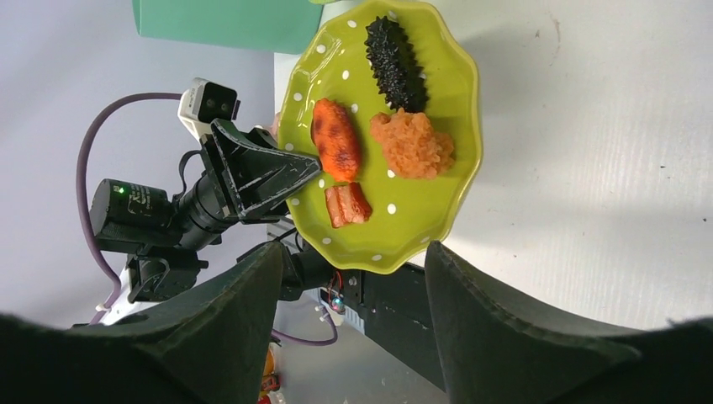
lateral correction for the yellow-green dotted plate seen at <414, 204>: right
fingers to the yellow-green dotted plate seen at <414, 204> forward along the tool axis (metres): 0.075
